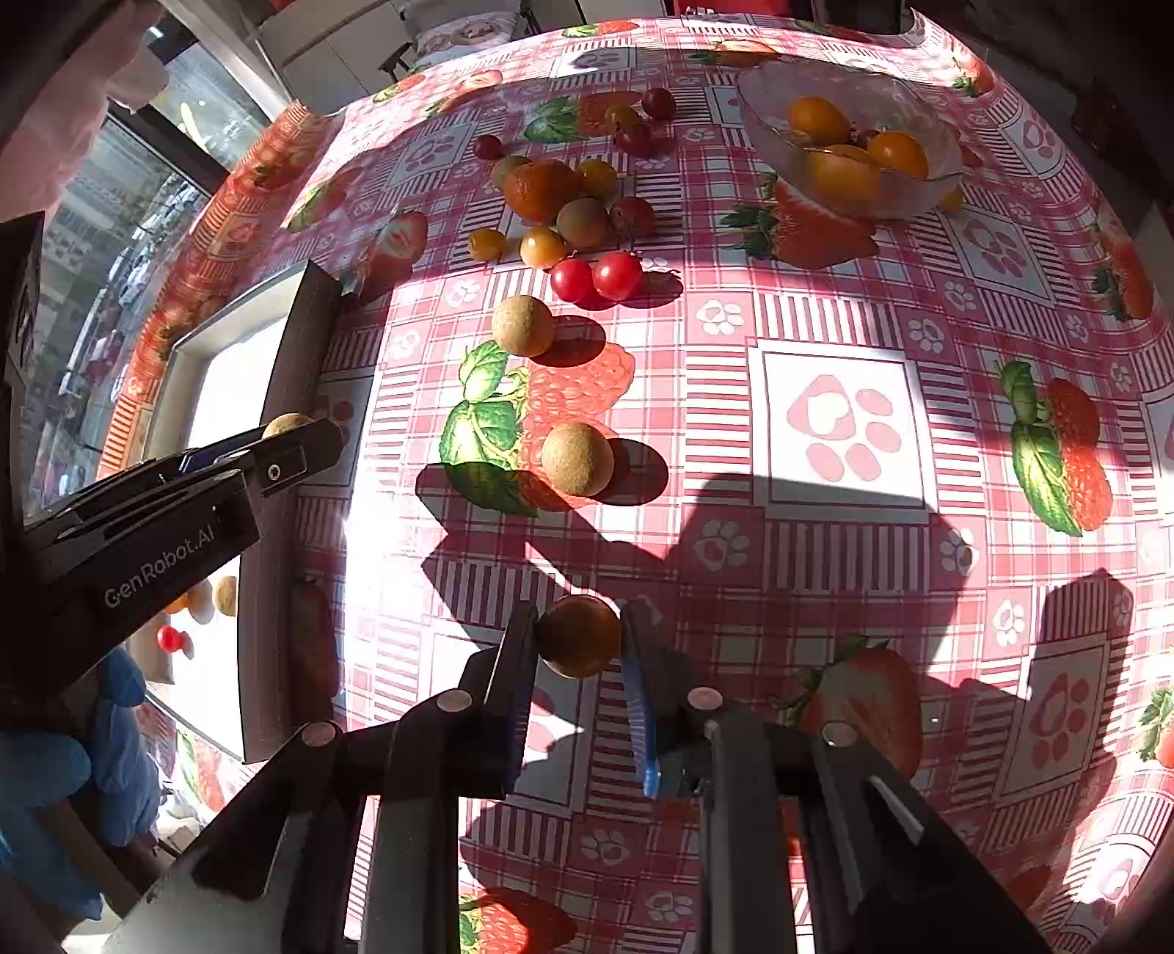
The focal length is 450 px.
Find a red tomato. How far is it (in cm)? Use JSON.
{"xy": [617, 276], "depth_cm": 17.2}
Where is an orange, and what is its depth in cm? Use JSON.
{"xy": [536, 190], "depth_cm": 18.7}
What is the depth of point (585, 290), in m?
0.183
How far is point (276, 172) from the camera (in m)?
0.347
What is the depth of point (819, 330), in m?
0.160
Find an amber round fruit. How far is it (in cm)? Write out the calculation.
Location: (577, 634)
Edge pixels: (549, 666), (609, 606)
Apparent size = √((609 - 549)² + (666 - 606)²) = 85 px
Real size ≈ 2.3 cm
Distance from the camera = focal length · real size / apparent size = 450 · 2.3 / 85 = 12.2 cm
